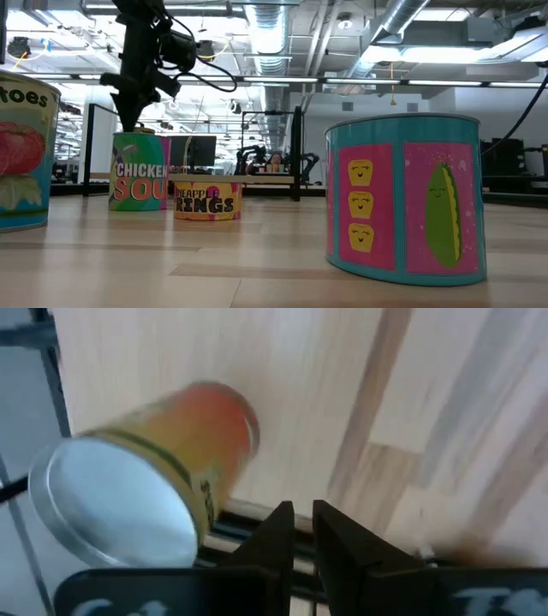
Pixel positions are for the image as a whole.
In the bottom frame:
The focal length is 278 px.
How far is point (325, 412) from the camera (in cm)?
17.3
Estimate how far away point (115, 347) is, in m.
0.177
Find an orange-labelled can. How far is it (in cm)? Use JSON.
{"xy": [154, 487], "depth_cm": 9.8}
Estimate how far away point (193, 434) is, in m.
0.122
